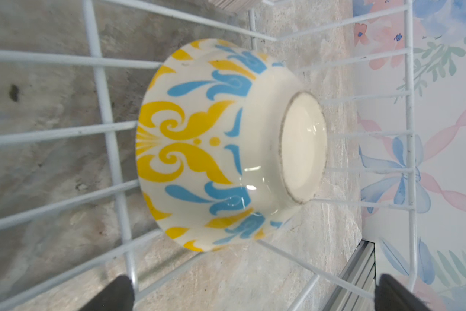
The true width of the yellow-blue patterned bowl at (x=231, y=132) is 9.3 centimeters.
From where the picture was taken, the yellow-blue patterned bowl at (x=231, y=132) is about 10.4 centimeters away.
